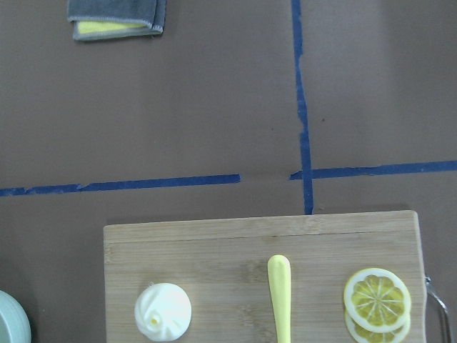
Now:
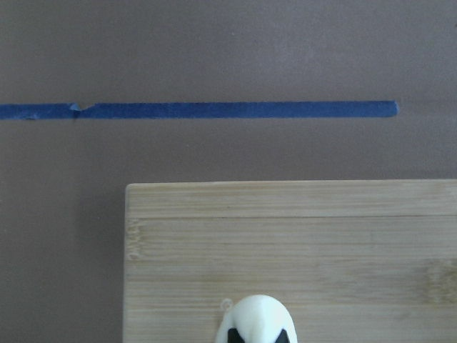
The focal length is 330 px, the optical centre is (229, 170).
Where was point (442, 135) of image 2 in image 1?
[265, 191]
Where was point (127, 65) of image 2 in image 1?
[103, 162]
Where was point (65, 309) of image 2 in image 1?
[81, 289]
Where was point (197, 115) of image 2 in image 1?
[139, 187]
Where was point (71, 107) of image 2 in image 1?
[78, 186]
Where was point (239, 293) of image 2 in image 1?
[156, 278]
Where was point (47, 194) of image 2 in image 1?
[69, 231]
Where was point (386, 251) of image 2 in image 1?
[226, 256]
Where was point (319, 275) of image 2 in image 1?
[194, 269]
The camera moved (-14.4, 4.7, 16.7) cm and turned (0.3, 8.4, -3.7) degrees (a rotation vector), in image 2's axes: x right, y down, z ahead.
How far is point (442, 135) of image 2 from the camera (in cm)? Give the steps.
Match in image 1: (265, 191)
Lens distortion: small
Corrected for the turn = (265, 191) rotated by (-0.3, -8.4, 3.7) degrees = (215, 193)
Shift in x = 215 − 442 = -227 px
Pixels from centre = 215 − 229 = -14 px
Depth = (focal length × move right − pixels from centre × move ahead) / shift = (330 × (-14.4) − (-14) × 16.7) / (-227) = (-4752 − (-233.8)) / (-227) = -4518.2 / (-227) = 19.9 cm
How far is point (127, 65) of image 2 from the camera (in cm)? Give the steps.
Match in image 1: (103, 162)
Lens distortion: small
Corrected for the turn = (103, 162) rotated by (-0.3, -8.4, 3.7) degrees = (45, 153)
Shift in y = 153 − 65 = 88 px
Pixels from centre = 153 − 170 = -17 px
Depth = (focal length × move down − pixels from centre × move ahead) / shift = (330 × 4.7 − (-17) × 16.7) / 88 = (1551 − (-283.9)) / 88 = 1834.9 / 88 = 20.9 cm
